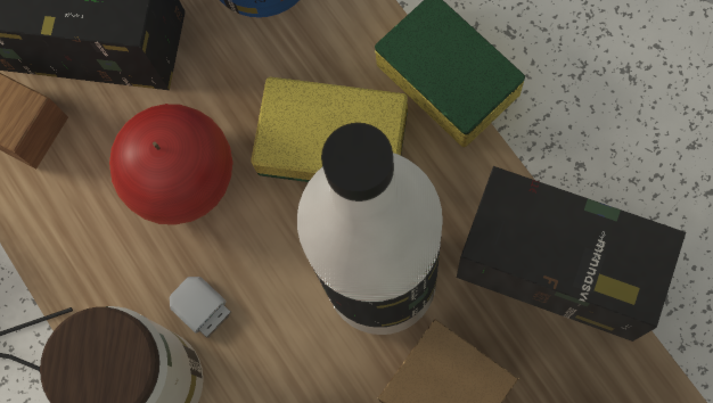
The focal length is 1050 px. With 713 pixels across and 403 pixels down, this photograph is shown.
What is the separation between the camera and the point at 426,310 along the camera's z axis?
2.353 ft

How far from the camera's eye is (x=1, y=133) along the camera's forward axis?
724mm

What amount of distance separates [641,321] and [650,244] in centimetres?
4.8

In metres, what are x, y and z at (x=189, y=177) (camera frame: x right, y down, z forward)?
(-0.108, -0.016, 0.683)

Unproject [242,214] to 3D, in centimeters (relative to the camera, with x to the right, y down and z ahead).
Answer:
(-8.1, 0.9, 74.6)

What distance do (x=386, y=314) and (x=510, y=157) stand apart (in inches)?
7.03

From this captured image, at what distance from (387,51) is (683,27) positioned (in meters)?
0.220

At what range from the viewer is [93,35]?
0.694 meters

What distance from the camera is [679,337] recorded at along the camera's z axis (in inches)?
27.91

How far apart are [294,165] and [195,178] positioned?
0.237 ft

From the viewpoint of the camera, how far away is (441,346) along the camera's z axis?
677 mm

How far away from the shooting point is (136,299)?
0.736 metres

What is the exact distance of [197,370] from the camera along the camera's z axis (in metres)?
0.698

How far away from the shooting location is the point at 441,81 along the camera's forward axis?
2.374ft

